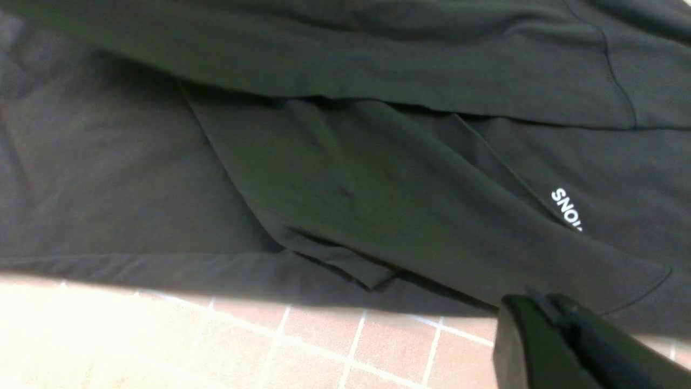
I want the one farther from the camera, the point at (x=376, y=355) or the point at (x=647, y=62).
the point at (x=647, y=62)

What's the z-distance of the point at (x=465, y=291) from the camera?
roughly 31.5 centimetres

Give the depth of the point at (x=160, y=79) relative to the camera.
roughly 35.8 centimetres

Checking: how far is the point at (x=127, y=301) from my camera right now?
roughly 31.6 centimetres

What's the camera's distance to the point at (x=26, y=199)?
roughly 33.4 centimetres

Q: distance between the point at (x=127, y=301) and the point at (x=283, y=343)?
roughly 10.4 centimetres

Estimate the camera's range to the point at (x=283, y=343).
roughly 30.9 centimetres

